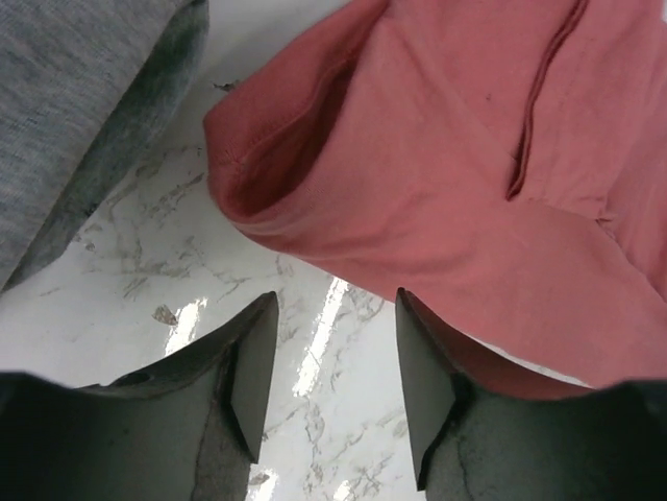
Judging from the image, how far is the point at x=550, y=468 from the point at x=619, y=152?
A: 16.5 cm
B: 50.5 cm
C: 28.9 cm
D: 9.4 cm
C
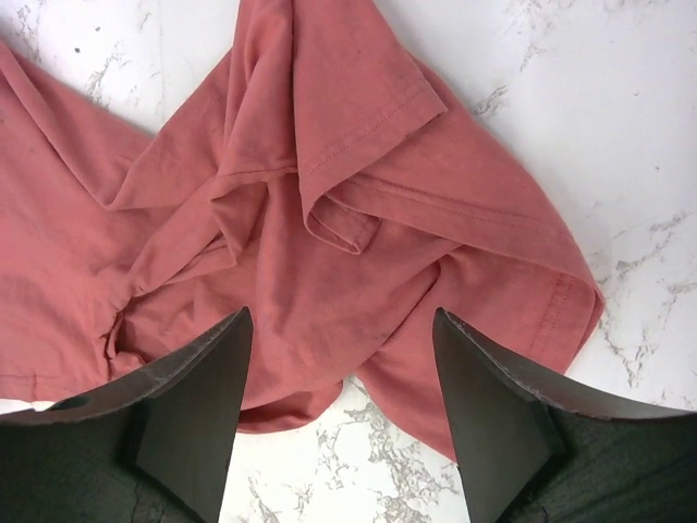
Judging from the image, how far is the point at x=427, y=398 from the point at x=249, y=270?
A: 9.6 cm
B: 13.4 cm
B
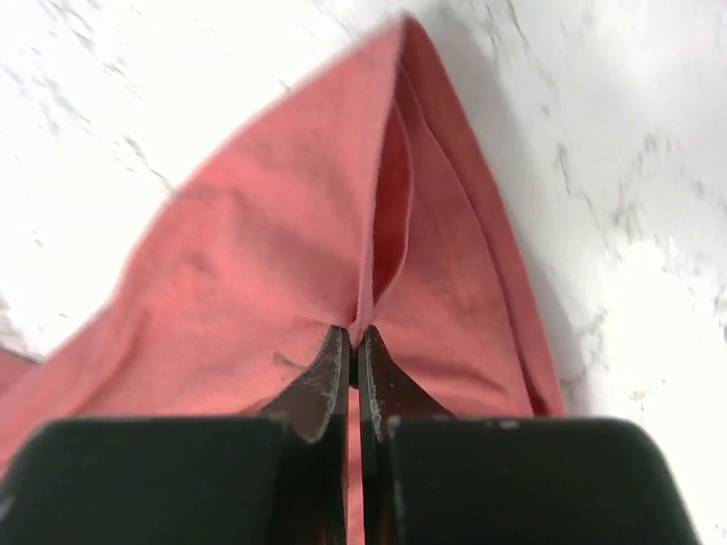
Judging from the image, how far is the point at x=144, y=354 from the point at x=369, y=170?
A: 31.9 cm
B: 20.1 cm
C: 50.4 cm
B
